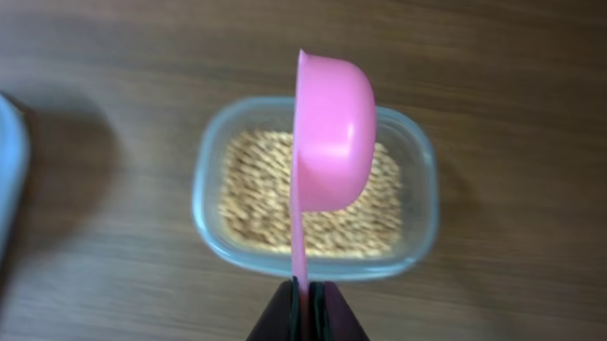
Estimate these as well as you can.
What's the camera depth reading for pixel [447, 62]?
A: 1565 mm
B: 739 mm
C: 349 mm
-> C
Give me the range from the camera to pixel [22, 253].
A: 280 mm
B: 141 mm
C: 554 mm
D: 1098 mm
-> A
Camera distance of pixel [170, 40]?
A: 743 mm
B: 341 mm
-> B
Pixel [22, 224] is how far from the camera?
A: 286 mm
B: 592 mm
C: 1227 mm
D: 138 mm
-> A
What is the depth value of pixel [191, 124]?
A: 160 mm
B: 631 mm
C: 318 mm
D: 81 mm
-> C
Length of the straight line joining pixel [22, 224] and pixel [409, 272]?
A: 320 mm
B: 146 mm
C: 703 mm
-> A
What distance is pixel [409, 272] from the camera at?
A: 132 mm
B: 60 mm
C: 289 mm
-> C
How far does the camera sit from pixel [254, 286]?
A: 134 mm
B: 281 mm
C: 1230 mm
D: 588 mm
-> B
